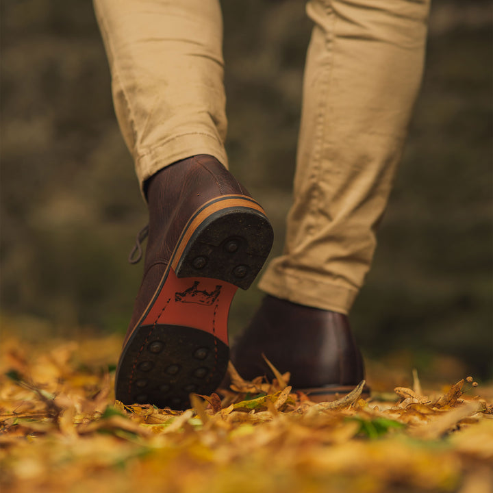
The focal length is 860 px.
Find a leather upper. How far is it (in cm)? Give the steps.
Pixel: (298, 346)
Edge pixels: (241, 335), (361, 358)
Span in the image = √((361 − 241)² + (358 − 335)²) = 122 px
Actual span ≈ 13.5 cm
Distance from the camera = focal length × actual span / span in the image = 860 × 13.5 / 122 = 95.2 cm
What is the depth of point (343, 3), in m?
0.926
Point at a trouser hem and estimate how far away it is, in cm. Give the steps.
Pixel: (308, 291)
Edge pixels: (260, 279), (353, 302)
Span in the image = √((353 − 260)² + (302 − 279)²) = 96 px
Actual span ≈ 10.5 cm
Distance from the camera = focal length × actual span / span in the image = 860 × 10.5 / 96 = 94.1 cm
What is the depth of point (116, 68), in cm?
87.3
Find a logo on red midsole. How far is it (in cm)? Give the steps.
Pixel: (198, 295)
Edge pixels: (174, 296), (219, 294)
Span in the image = √((219 − 174)² + (296 − 294)²) = 45 px
Actual span ≈ 4.2 cm
Distance from the camera = focal length × actual span / span in the image = 860 × 4.2 / 45 = 80.3 cm
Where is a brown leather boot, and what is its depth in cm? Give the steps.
Pixel: (189, 282)
Edge pixels: (158, 405), (220, 163)
Span in the image = √((220 − 158)² + (405 − 163)²) = 250 px
Actual span ≈ 23.5 cm
Distance from the camera = focal length × actual span / span in the image = 860 × 23.5 / 250 = 80.8 cm
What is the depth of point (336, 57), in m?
0.933
